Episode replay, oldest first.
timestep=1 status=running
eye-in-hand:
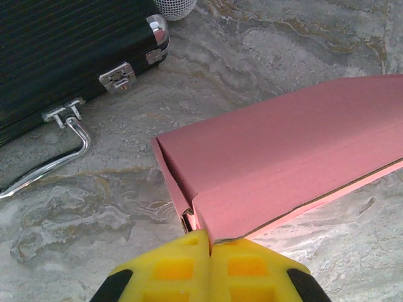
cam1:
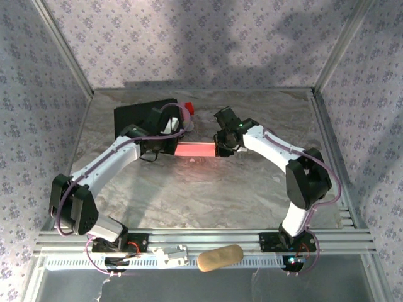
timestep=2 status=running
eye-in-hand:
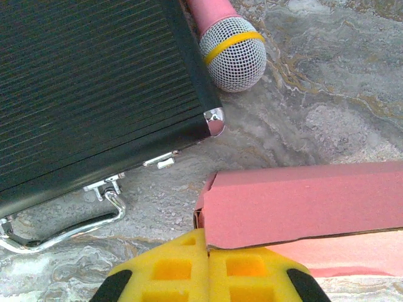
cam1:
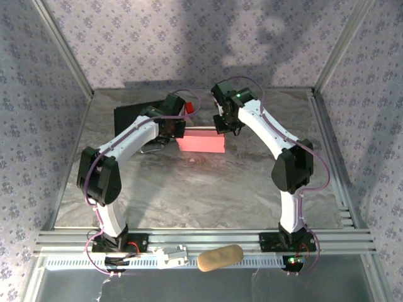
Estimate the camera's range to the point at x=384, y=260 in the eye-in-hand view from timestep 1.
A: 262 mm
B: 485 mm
A
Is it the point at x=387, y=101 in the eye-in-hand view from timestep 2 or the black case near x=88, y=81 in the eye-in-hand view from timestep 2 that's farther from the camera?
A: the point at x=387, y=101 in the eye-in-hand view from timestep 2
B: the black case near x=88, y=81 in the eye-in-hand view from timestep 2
A
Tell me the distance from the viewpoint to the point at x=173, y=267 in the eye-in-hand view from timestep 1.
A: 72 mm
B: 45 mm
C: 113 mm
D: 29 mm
A
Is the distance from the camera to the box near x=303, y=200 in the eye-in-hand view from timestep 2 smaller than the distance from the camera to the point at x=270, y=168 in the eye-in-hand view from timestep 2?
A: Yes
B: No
A
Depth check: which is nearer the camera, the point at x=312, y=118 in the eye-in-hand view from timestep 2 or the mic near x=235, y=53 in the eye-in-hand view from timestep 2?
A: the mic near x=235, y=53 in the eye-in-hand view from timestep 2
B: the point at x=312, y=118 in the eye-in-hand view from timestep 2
A
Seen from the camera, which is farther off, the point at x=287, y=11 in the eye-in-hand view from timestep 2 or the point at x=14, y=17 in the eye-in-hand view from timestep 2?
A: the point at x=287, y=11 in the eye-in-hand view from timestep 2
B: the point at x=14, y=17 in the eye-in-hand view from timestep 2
A
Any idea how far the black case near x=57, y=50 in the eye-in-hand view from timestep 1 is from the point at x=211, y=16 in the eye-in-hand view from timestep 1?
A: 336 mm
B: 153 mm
B
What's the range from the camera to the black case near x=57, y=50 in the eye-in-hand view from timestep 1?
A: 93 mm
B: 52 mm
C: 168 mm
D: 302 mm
C
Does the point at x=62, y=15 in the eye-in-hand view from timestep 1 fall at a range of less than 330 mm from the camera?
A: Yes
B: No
A
